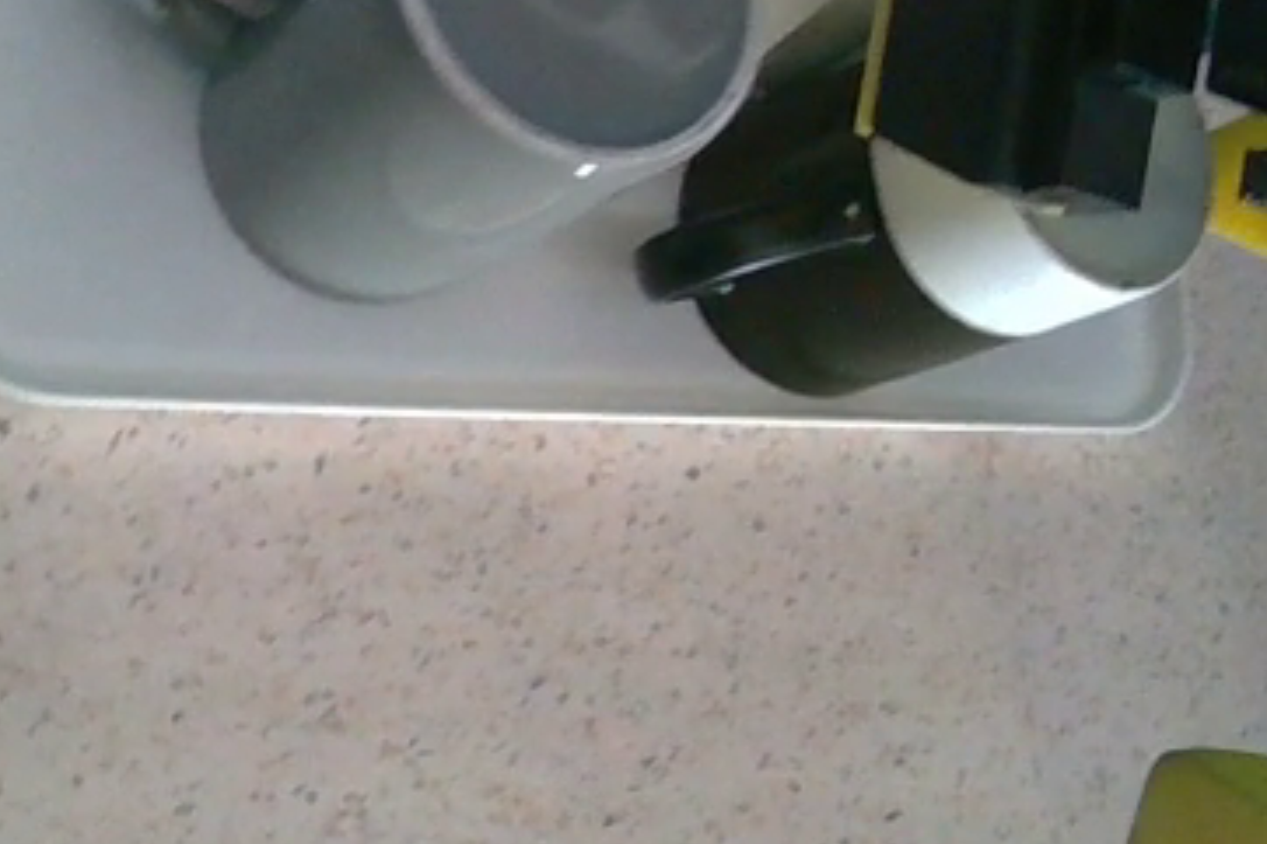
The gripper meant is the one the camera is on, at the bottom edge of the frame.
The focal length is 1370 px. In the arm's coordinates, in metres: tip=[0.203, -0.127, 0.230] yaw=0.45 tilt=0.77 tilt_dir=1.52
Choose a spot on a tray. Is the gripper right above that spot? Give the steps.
Tray: pixel (78, 274)
Where the gripper would land: (18, 651)
Error right in the image: about 0.008 m
Error up in the image: about 0.083 m
Image right, in the arm's axes = (cos(yaw), sin(yaw)) = (cos(0.45), sin(0.45)) = (0.900, 0.435)
Image up, in the arm's axes = (-sin(yaw), cos(yaw)) = (-0.435, 0.900)
Move = error right * image right + error up * image up = 0.008 * (0.900, 0.435) + 0.083 * (-0.435, 0.900) = (-0.029, 0.078) m
Target = tip + move = (0.203, -0.127) + (-0.029, 0.078) = (0.174, -0.049) m
Length of the move = sqrt((-0.029)^2 + 0.078^2) = 0.083 m
Lined up (within 0.02 m)? 0.083 >= 0.02, so no
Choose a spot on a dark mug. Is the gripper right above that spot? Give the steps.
Dark mug: pixel (841, 264)
Where the gripper would land: (18, 651)
Error right in the image: about 0.174 m
Error up in the image: about 0.089 m
Image right, in the arm's axes = (cos(yaw), sin(yaw)) = (cos(0.45), sin(0.45)) = (0.900, 0.435)
Image up, in the arm's axes = (-sin(yaw), cos(yaw)) = (-0.435, 0.900)
Move = error right * image right + error up * image up = 0.174 * (0.900, 0.435) + 0.089 * (-0.435, 0.900) = (0.118, 0.156) m
Target = tip + move = (0.203, -0.127) + (0.118, 0.156) = (0.321, 0.029) m
Length of the move = sqrt(0.118^2 + 0.156^2) = 0.196 m
Lined up (within 0.02 m)? 0.196 >= 0.02, so no
